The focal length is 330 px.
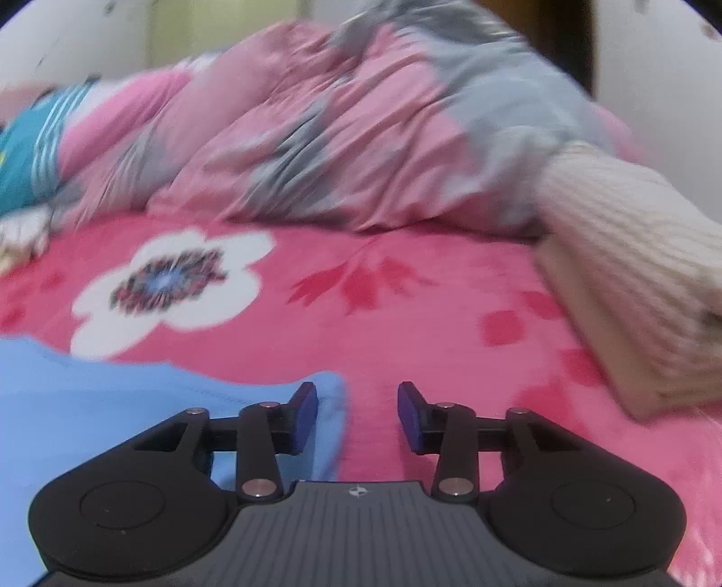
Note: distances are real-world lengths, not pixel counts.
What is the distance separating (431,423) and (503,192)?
357 millimetres

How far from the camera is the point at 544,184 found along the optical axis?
321 millimetres

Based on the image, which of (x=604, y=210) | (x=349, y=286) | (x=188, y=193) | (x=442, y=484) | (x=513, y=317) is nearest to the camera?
(x=442, y=484)

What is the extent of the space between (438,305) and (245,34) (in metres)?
2.167

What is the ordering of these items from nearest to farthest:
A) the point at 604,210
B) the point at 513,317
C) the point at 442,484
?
the point at 442,484 < the point at 604,210 < the point at 513,317

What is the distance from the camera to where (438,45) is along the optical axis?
422 millimetres

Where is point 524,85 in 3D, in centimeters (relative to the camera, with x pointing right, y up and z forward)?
(24.5, 33.3, 37.4)

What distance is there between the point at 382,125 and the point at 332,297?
23.4cm

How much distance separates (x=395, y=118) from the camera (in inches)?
14.67

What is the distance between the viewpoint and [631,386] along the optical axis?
17.1cm

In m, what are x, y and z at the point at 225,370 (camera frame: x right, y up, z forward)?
(-0.090, -0.040, 0.214)

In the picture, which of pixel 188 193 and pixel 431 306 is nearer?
pixel 431 306

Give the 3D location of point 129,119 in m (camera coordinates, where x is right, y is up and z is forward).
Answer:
(-0.472, 0.392, 0.490)

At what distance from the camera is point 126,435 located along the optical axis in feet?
0.473

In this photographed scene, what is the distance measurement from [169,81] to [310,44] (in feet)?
1.025

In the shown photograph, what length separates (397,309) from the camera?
28.0 cm

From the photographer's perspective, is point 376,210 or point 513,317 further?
point 376,210

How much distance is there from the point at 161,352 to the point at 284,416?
17.9 centimetres

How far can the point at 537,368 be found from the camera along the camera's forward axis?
0.218m

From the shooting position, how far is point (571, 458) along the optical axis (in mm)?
61

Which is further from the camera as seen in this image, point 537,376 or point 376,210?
point 376,210

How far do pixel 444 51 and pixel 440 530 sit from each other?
60.3 centimetres

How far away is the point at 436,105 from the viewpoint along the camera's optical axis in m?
0.389
